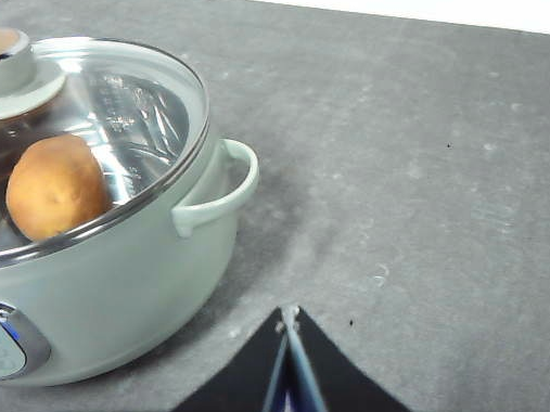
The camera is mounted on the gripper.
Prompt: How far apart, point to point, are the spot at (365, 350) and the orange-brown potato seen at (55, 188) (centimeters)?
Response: 23.9 cm.

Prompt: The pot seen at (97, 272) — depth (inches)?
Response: 10.4 in.

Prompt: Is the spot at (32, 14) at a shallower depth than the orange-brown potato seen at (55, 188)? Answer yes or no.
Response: No.

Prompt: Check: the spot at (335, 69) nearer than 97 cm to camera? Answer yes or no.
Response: Yes.

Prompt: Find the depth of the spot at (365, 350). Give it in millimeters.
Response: 339 mm.

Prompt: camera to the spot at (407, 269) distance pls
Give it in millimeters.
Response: 387 mm.

